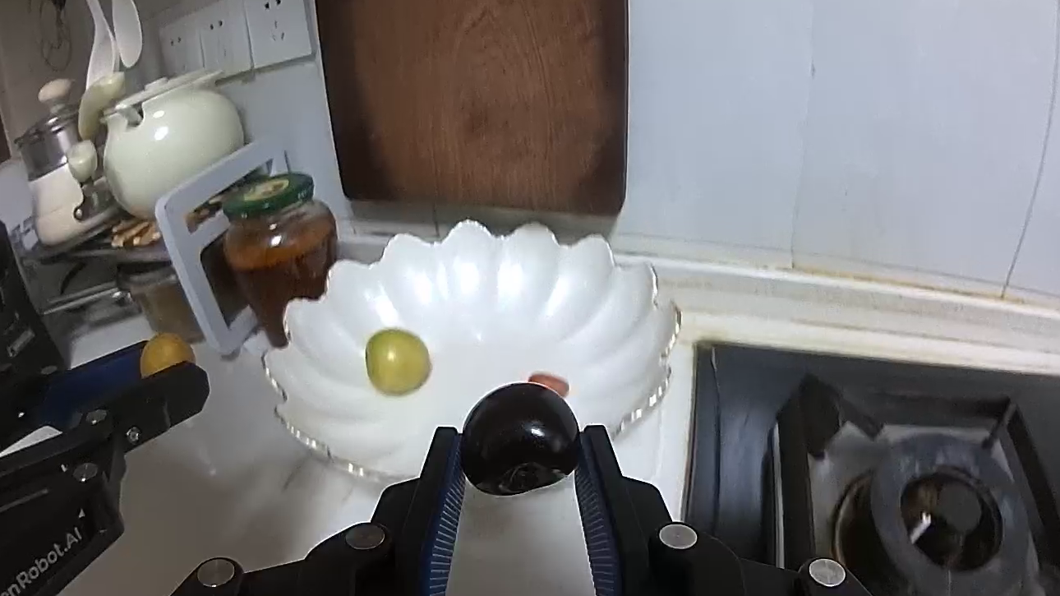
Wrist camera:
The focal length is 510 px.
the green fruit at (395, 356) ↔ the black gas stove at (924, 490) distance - 14 in
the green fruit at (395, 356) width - 2 in
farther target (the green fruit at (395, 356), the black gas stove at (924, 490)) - the green fruit
